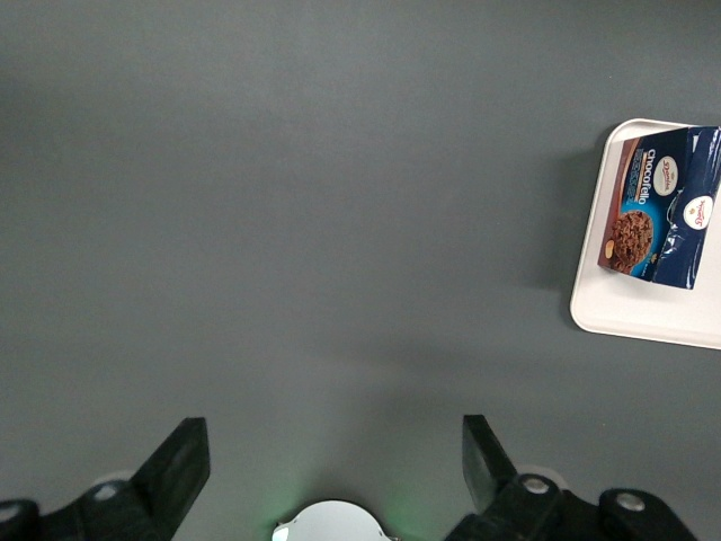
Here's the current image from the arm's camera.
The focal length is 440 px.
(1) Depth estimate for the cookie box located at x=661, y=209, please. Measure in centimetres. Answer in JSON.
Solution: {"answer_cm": 42.9}
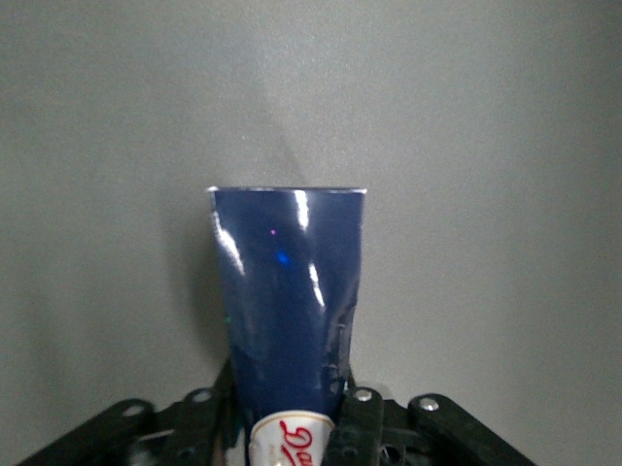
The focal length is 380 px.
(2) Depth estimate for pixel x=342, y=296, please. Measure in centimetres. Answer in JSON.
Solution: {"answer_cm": 11.4}
